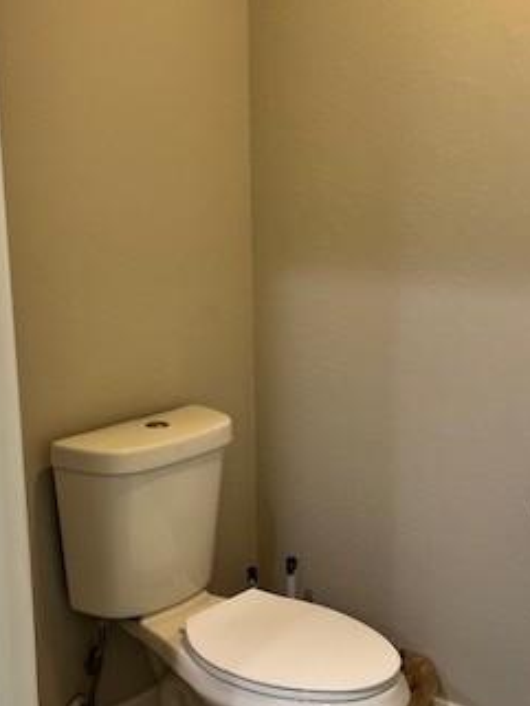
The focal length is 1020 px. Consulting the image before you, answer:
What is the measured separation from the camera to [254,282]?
8.63ft

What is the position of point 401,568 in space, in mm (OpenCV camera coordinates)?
(326, 517, 2449)

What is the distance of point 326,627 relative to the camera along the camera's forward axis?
212 cm

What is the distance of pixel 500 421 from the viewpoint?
2.23 m

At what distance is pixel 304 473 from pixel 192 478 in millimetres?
442

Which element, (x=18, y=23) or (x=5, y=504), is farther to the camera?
(x=18, y=23)

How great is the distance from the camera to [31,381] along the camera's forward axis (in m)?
2.14

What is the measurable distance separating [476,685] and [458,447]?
0.56 meters

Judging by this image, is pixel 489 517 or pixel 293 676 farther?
pixel 489 517

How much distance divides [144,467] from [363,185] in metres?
0.82

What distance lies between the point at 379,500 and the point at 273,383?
411 millimetres

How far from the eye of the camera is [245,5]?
8.24 ft

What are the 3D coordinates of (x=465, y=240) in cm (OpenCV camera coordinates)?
(43, -24, 222)

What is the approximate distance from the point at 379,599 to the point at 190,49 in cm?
139

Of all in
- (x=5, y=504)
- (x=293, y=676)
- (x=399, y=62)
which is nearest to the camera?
(x=5, y=504)

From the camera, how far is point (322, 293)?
2492 mm

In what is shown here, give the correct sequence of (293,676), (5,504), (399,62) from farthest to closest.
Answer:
(399,62)
(293,676)
(5,504)

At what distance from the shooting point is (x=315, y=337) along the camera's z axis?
252cm

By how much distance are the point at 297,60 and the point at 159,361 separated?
0.79 metres

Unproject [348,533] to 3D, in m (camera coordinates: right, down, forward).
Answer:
(0.21, 0.45, 2.54)

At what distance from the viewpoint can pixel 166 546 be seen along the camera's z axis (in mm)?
2218

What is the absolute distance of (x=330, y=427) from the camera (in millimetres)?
2528

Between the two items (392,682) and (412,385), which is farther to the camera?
(412,385)
